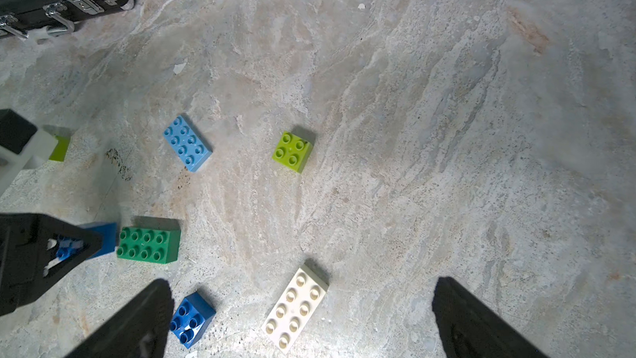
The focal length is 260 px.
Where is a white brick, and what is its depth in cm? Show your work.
Location: (296, 307)
Endpoints: (279, 298), (309, 318)
Size in the image = sqrt((309 - 279)^2 + (318 - 298)^2) = 36 px
Actual size: about 3.4 cm
Distance = focal length * actual size / size in the image = 260 * 3.4 / 36 = 24.6 cm
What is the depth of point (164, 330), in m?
0.094
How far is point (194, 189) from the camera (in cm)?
31.3
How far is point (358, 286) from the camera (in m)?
0.254
